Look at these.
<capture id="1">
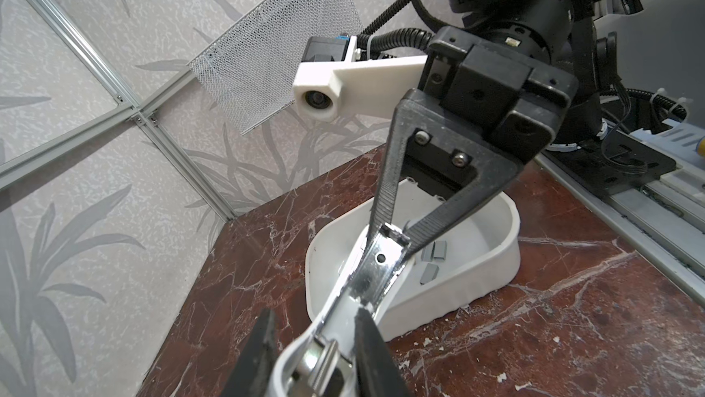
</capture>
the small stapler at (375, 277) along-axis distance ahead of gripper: 2.7 centimeters
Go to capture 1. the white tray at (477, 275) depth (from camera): 26.0 centimeters
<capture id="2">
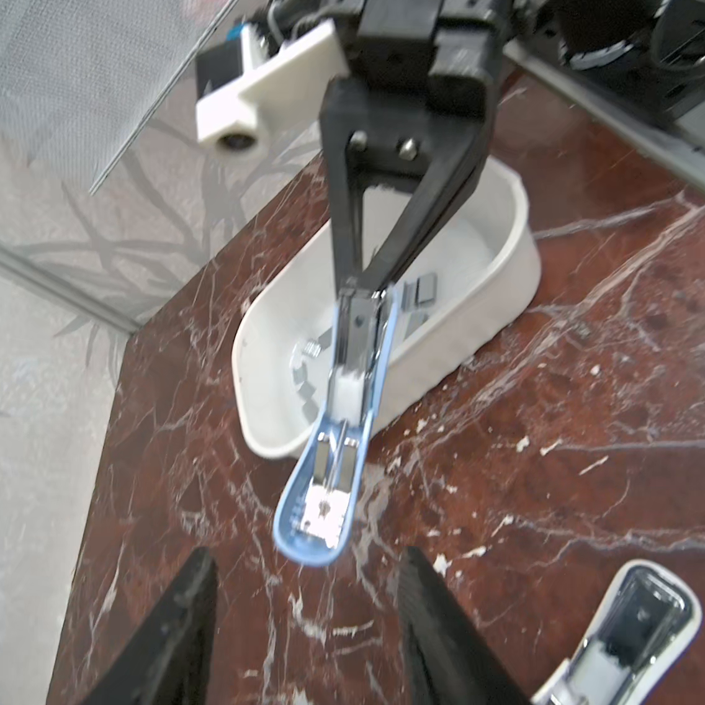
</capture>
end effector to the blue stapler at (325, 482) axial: 5.6 centimeters
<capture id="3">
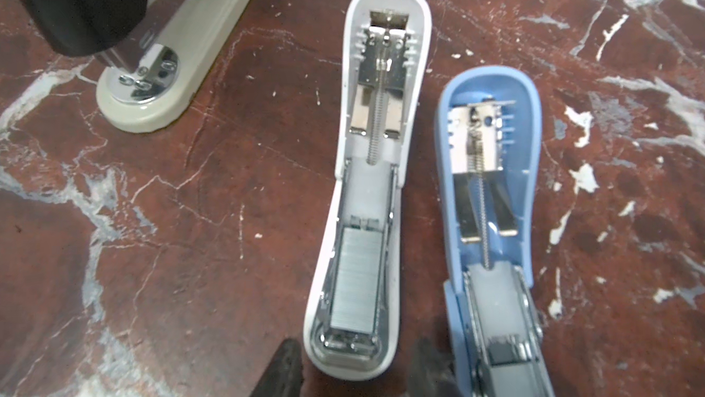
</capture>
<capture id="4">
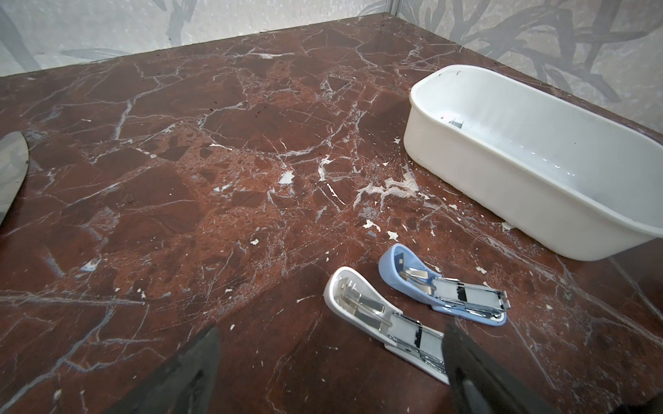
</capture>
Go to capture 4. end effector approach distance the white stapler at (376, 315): 4.8 centimeters
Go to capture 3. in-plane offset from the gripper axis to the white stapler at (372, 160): 0.9 centimeters right / 3.2 centimeters up
